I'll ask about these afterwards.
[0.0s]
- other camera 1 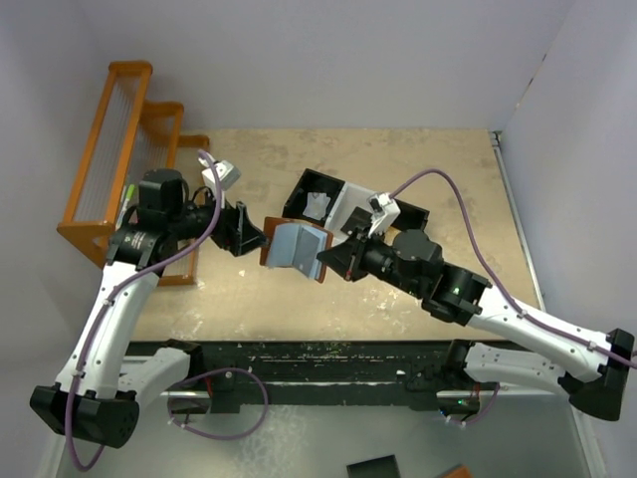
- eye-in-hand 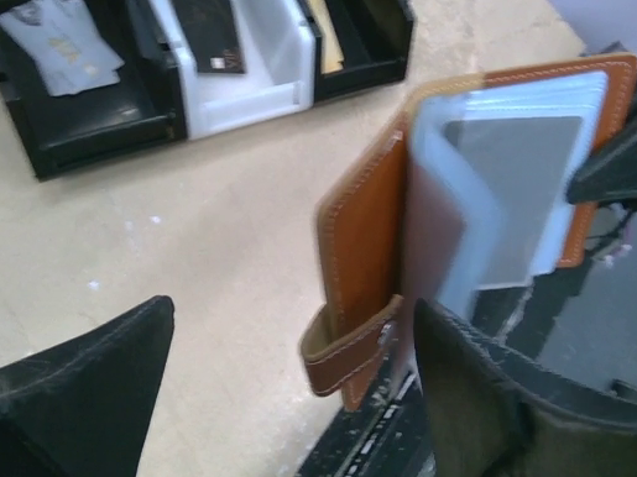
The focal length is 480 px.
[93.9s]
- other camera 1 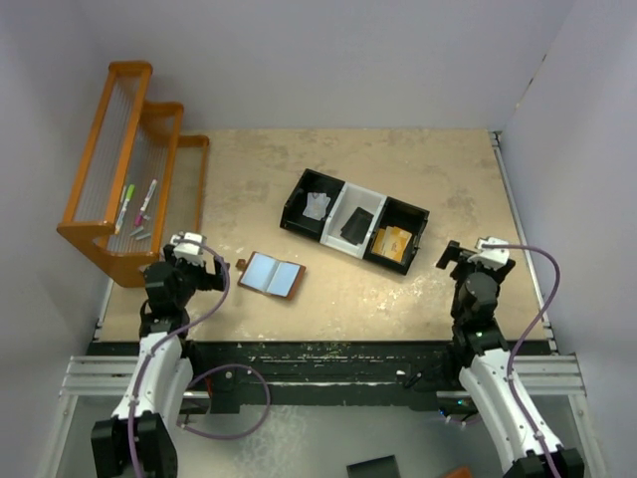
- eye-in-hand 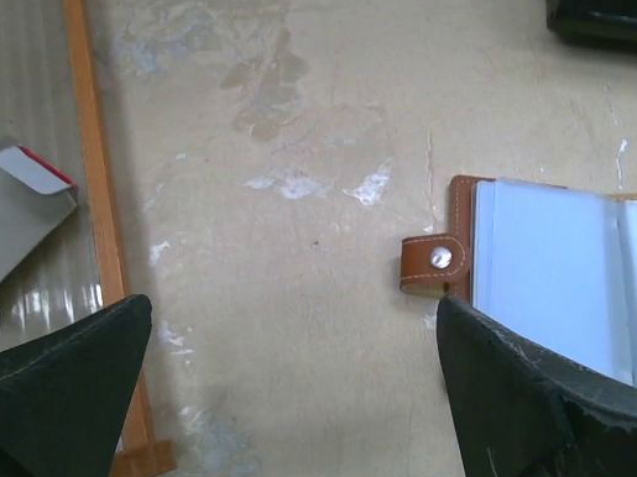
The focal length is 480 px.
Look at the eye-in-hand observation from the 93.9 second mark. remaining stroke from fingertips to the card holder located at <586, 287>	4.2cm
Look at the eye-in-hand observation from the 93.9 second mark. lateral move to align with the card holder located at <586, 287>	right 12.7cm
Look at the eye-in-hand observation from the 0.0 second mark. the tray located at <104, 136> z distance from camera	36.1cm
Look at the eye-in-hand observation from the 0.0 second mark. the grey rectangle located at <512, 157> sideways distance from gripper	right 8.2cm
